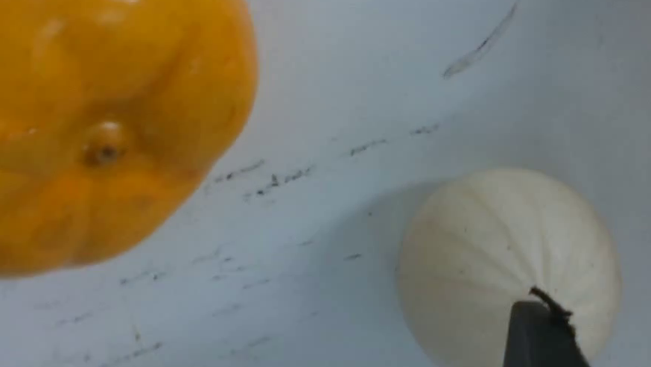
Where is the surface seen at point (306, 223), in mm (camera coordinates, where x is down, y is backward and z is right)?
(10, -175, -5)

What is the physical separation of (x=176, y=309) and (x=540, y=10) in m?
0.121

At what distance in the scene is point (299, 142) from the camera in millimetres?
173

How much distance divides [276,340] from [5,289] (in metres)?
0.070

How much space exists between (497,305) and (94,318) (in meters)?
0.103

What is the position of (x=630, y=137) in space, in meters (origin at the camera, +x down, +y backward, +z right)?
(-0.012, -0.173, 0.079)

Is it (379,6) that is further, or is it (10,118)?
(379,6)

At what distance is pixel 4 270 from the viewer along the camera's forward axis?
0.388 ft

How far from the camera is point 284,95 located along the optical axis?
17.2cm

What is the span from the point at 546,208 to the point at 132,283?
0.343ft

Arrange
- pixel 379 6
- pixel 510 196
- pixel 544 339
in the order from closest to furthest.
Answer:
1. pixel 544 339
2. pixel 510 196
3. pixel 379 6

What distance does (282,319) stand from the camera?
6.95 inches

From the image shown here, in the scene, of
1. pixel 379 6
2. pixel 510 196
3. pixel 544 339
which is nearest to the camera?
pixel 544 339

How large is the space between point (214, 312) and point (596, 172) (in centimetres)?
10.6

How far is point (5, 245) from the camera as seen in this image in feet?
0.374

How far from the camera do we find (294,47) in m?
0.171

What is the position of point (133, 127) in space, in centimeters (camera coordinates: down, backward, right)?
(-1.0, -12.0, -3.4)

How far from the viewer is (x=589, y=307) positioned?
0.468ft

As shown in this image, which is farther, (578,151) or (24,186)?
(578,151)

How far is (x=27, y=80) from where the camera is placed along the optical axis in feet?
0.343

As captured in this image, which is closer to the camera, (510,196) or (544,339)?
(544,339)

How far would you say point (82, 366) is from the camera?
6.98 inches
